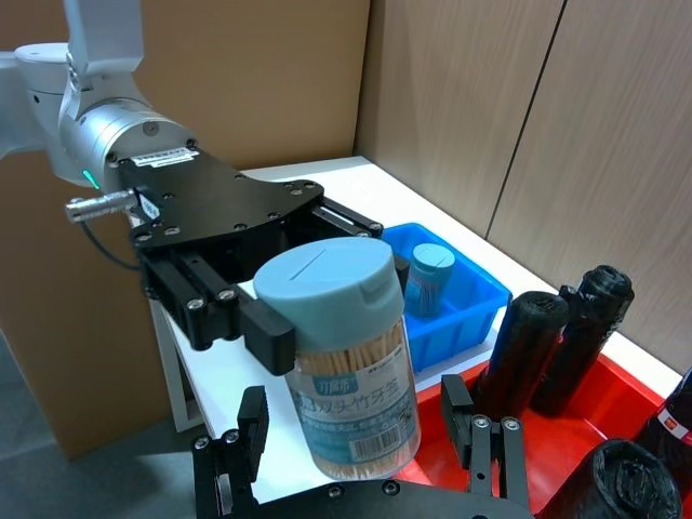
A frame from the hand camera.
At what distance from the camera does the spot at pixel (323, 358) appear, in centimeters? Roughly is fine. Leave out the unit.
13
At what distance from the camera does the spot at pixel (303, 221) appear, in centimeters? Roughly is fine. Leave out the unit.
19
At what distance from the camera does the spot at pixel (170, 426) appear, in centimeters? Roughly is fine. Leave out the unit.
105
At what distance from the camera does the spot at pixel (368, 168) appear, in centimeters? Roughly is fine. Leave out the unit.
90
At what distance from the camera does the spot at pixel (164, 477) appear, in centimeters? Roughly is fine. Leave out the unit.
96
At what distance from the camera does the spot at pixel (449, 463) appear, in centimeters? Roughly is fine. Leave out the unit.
37
